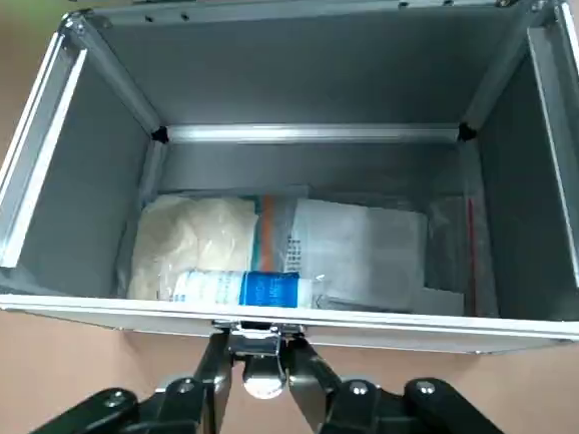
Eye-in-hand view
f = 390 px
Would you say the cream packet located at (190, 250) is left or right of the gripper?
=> left
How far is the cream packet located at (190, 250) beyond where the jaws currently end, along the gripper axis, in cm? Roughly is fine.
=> 11 centimetres
